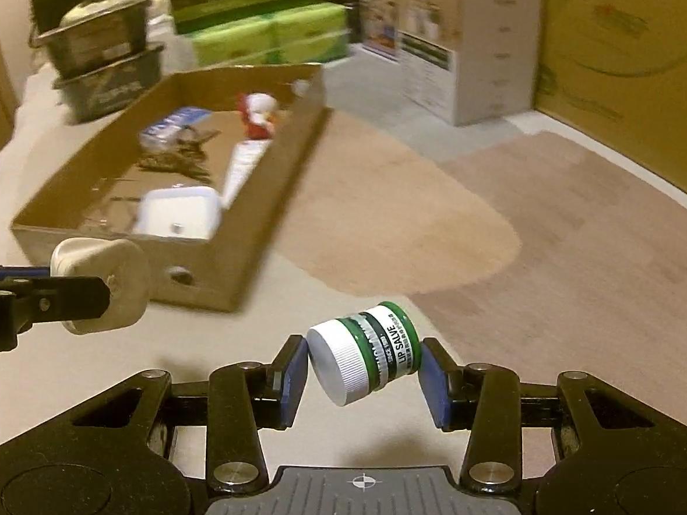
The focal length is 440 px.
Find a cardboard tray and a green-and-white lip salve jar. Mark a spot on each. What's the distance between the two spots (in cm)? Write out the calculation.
Cardboard tray: pixel (100, 183), depth ≈ 40.0 cm
Green-and-white lip salve jar: pixel (359, 353), depth ≈ 12.5 cm
Gap across the image ≈ 29.4 cm
Depth gap = 40.0 - 12.5 = 27.5 cm
Straight-line distance = sqrt(gap across the image^2 + depth gap^2) = sqrt(29.4^2 + 27.5^2) = 40.3 cm
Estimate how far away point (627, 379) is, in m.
0.233
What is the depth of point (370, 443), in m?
0.221
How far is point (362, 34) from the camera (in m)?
0.747
